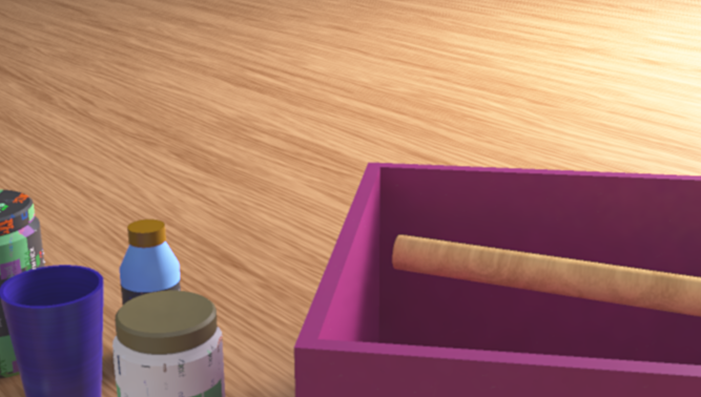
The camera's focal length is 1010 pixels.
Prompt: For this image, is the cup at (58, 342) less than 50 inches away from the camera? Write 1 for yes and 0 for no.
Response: 1

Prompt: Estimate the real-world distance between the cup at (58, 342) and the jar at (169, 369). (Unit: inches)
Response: 5.2

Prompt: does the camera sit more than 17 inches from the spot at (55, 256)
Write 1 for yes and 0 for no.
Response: 1

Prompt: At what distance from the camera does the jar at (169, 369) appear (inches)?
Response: 24.1

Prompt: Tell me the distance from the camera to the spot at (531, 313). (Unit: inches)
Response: 31.5

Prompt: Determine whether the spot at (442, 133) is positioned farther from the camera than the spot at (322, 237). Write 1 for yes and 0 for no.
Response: 1

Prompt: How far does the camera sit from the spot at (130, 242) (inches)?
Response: 31.5

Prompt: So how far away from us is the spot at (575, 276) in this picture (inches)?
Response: 26.8

